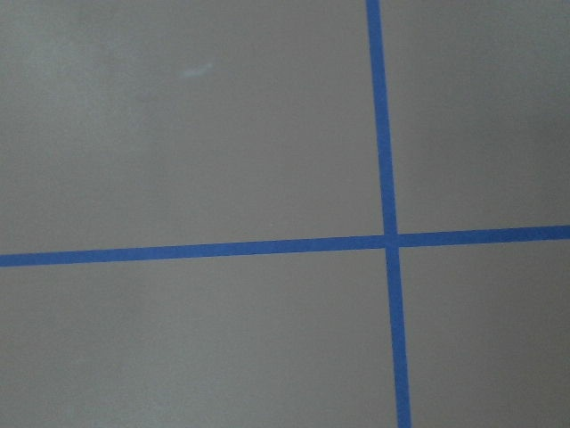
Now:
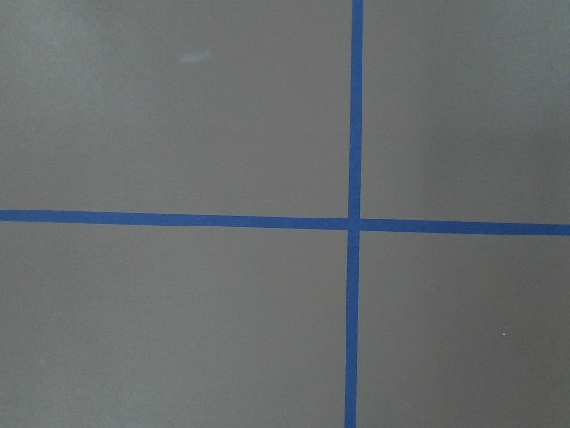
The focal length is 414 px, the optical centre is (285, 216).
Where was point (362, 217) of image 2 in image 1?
[399, 232]
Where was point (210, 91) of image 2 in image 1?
[217, 106]
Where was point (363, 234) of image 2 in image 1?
[403, 251]
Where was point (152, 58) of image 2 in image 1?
[152, 77]
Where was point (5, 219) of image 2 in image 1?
[17, 266]
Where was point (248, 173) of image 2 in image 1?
[268, 193]
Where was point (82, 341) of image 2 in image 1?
[108, 389]
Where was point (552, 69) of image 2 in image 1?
out of view
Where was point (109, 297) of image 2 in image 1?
[132, 340]
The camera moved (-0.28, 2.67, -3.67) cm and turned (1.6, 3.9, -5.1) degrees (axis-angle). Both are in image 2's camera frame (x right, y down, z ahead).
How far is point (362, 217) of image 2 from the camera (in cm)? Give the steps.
Match in image 1: (399, 232)
Lens distortion: small
With the camera's turn undone = (399, 232) rotated by (-1.6, -3.9, 5.1) degrees = (367, 252)
Shift in y = 252 - 217 = 35 px
Pixels from centre = 252 - 216 = 36 px
Depth = (focal length · move down - pixels from centre · move ahead) / shift = (414 · 2.67 - 36 · (-3.67)) / 35 = (1105.38 - (-132.12)) / 35 = 1237.5 / 35 = 35.4 cm
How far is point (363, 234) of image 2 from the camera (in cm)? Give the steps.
Match in image 1: (403, 251)
Lens distortion: small
With the camera's turn undone = (403, 251) rotated by (-1.6, -3.9, 5.1) degrees = (369, 271)
Shift in y = 271 - 234 = 37 px
Pixels from centre = 271 - 216 = 55 px
Depth = (focal length · move down - pixels from centre · move ahead) / shift = (414 · 2.67 - 55 · (-3.67)) / 37 = (1105.38 - (-201.85)) / 37 = 1307.23 / 37 = 35.3 cm
